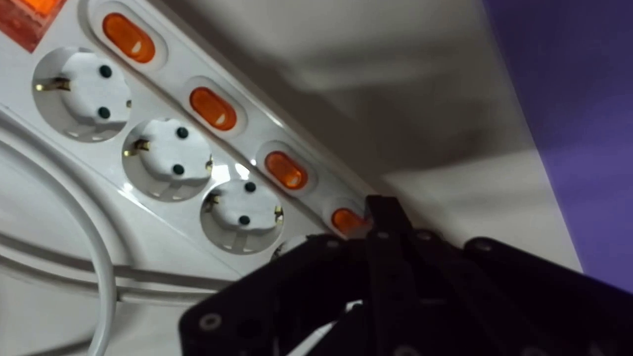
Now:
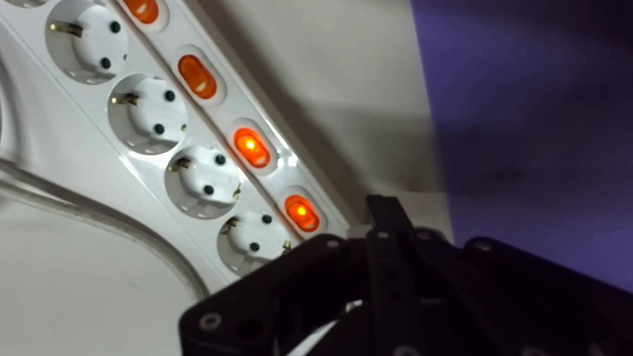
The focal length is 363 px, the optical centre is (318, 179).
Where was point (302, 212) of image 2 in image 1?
hidden
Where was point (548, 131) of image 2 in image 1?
out of view
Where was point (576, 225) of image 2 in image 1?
out of view
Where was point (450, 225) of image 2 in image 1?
[568, 221]
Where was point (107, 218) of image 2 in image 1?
hidden
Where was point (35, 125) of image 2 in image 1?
[143, 242]
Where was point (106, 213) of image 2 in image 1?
hidden
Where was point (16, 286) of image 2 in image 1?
out of view
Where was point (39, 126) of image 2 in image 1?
[148, 242]
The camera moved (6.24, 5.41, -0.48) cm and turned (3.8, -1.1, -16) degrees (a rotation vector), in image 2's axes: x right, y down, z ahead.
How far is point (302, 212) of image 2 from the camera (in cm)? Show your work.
Same point in image 1: hidden, so can't triangulate
Depth ≈ 17.9 cm
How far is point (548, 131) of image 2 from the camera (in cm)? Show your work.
Same point in image 1: out of view, so can't triangulate
Depth ≈ 20.3 cm
